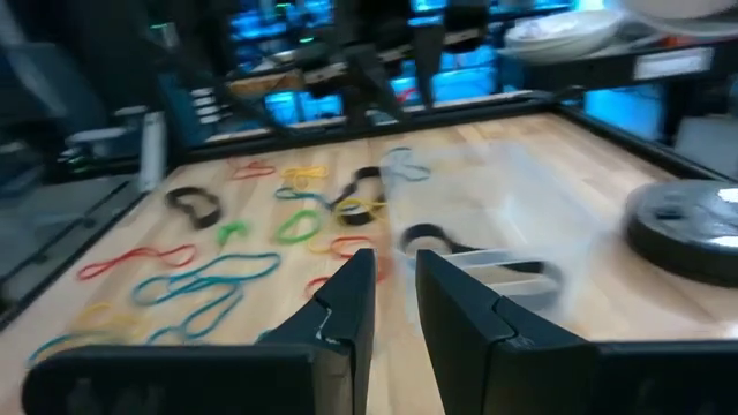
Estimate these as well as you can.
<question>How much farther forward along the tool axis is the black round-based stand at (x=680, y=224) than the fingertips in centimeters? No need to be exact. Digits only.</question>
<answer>19</answer>
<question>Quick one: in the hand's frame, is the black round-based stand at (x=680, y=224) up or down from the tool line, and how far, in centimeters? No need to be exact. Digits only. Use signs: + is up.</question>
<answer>-7</answer>
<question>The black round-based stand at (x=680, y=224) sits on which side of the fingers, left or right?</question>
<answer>right</answer>
